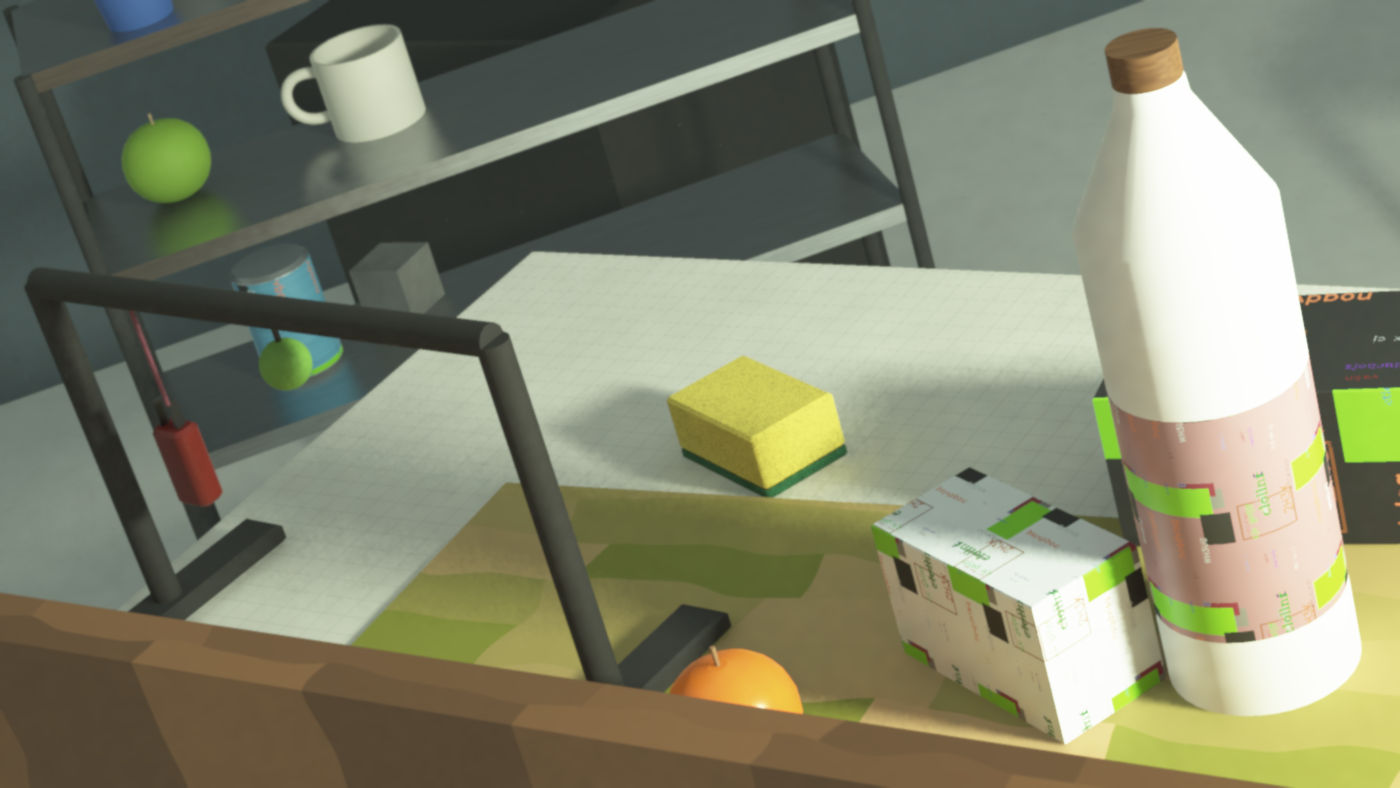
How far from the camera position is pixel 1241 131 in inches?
155.25

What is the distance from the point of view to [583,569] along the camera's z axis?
4.510 feet

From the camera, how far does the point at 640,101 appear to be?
2.507 metres

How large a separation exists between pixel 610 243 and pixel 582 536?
1144 mm

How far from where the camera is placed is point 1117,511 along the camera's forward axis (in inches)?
55.94

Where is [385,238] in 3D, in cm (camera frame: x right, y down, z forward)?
(-36.1, -17.9, 329.1)

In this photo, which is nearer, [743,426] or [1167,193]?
[1167,193]

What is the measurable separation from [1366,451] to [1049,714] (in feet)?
0.662

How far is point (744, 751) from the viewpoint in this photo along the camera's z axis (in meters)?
0.653

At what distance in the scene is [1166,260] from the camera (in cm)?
117.7

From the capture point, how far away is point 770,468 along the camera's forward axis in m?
1.562

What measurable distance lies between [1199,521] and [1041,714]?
0.421 feet

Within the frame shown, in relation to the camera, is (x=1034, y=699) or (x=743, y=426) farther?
(x=743, y=426)

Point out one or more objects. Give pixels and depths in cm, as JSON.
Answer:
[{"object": "ball", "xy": [285, 364], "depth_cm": 141.6}, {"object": "plug", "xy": [185, 456], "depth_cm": 152.4}]

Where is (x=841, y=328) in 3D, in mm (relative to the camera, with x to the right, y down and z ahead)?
(85, -39, 1727)

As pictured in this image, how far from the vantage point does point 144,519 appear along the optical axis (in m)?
1.591

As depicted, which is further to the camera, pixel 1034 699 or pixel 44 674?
pixel 1034 699

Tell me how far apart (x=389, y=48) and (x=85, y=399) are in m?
1.037
